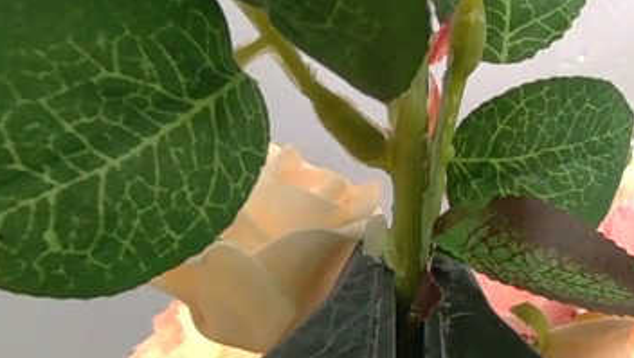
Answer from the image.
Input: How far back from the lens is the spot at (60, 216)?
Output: roughly 90 millimeters
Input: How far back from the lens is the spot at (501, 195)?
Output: roughly 116 millimeters
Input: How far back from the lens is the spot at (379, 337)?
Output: roughly 95 millimeters
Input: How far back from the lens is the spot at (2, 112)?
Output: roughly 86 millimeters
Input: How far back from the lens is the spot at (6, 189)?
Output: roughly 88 millimeters
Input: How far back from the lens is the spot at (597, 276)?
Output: roughly 110 millimeters
